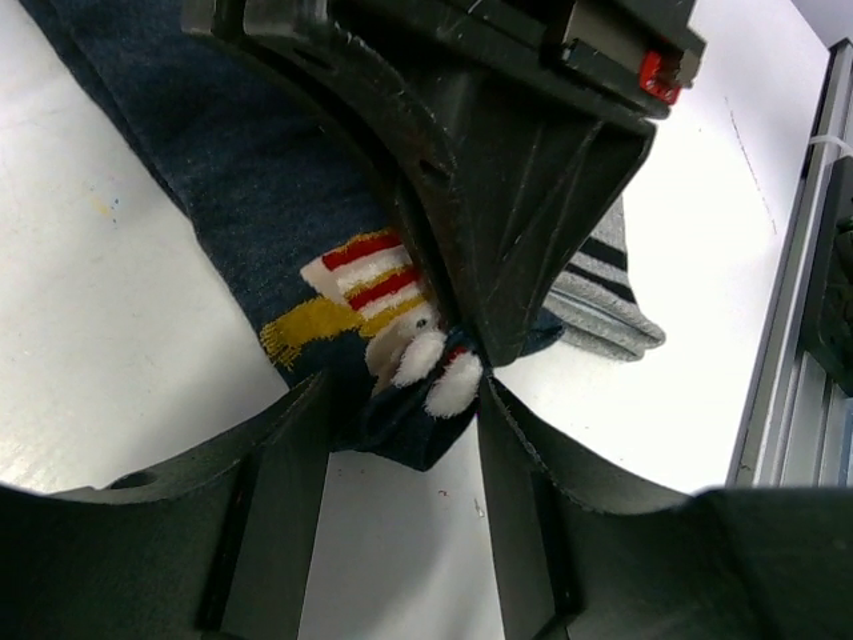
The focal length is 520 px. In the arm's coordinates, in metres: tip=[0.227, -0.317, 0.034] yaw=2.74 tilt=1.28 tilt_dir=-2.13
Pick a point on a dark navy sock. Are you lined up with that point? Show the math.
Dark navy sock: pixel (255, 202)
Spot straight below the gripper: (403, 385)
Error right in the picture ≈ -0.047 m
Error up in the picture ≈ 0.052 m
Picture right, in the arm's axes = (cos(yaw), sin(yaw)) = (cos(2.74), sin(2.74)) = (-0.920, 0.391)
Picture up, in the arm's axes = (-sin(yaw), cos(yaw)) = (-0.391, -0.920)
Move = error right × picture right + error up × picture up = -0.047 × (-0.920, 0.391) + 0.052 × (-0.391, -0.920) = (0.023, -0.066) m
Target = tip + move = (0.227, -0.317) + (0.023, -0.066) = (0.250, -0.383) m
Distance to move = √(0.023² + (-0.066)²) = 0.070 m
Lined up (within 0.02 m)? 0.070 ≥ 0.02, so no
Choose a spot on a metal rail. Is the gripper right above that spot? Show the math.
Metal rail: pixel (777, 334)
Spot straight below the gripper: (403, 385)
Error right in the picture ≈ 0.247 m
Error up in the picture ≈ 0.066 m
Picture right, in the arm's axes = (cos(yaw), sin(yaw)) = (cos(2.74), sin(2.74)) = (-0.920, 0.391)
Picture up, in the arm's axes = (-sin(yaw), cos(yaw)) = (-0.391, -0.920)
Move = error right × picture right + error up × picture up = 0.247 × (-0.920, 0.391) + 0.066 × (-0.391, -0.920) = (-0.253, 0.036) m
Target = tip + move = (0.227, -0.317) + (-0.253, 0.036) = (-0.026, -0.281) m
Distance to move = √((-0.253)² + 0.036²) = 0.256 m
Lined up (within 0.02 m)? 0.256 ≥ 0.02, so no
